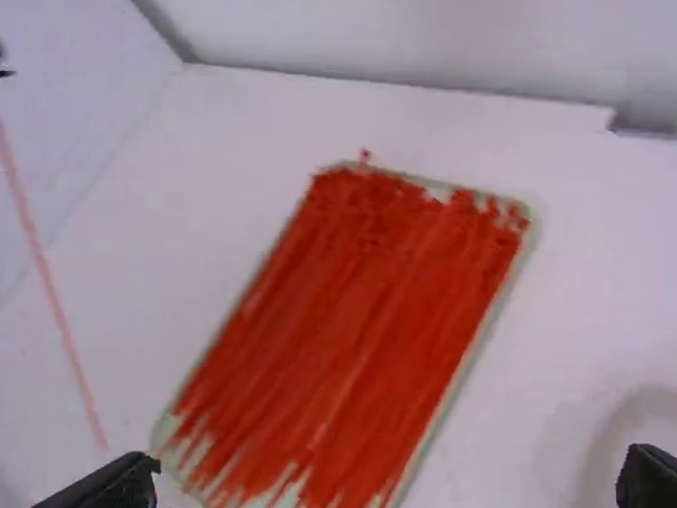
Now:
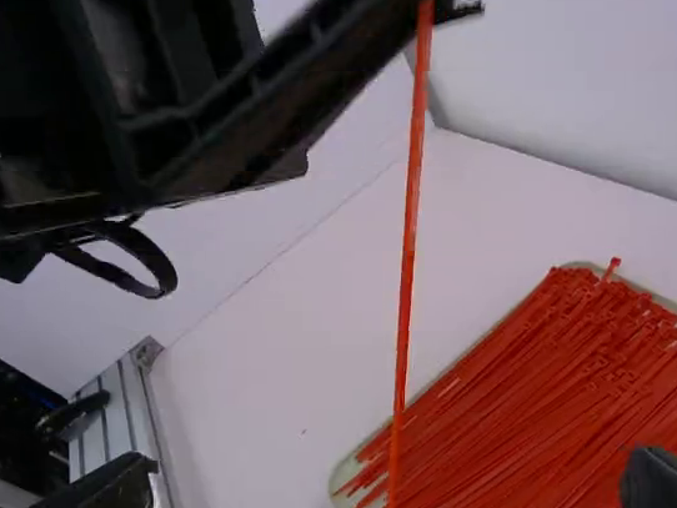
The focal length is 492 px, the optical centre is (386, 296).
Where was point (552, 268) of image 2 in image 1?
[314, 176]
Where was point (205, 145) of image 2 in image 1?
moved
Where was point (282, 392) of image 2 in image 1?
[86, 378]
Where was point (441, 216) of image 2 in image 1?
[207, 154]
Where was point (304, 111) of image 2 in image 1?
moved
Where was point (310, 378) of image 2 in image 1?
[111, 354]
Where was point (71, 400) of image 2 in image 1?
out of view
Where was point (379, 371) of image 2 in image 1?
[178, 323]
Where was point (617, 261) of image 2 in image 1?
[367, 153]
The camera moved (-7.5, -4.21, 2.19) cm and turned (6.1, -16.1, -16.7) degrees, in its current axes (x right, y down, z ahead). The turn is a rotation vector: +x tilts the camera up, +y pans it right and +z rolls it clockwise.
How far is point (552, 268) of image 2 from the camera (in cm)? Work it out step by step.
In image 1: (314, 176)
Lens distortion: small
Without the rotation = (314, 176) rotated by (-6.1, 16.1, 16.7) degrees = (481, 234)
Disparity in x = 481 - 552 = -71 px
Pixels from centre = 481 - 386 = 95 px
Depth = (focal length * move right - pixels from centre * move ahead) / disparity = (492 * (-7.5) - 95 * 2.19) / (-71) = (-3690 - 208.05) / (-71) = -3898.05 / (-71) = 54.9 cm
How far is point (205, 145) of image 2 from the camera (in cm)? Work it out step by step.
In image 1: it moved, so can't triangulate
Depth by eye ≈ 9.2 cm
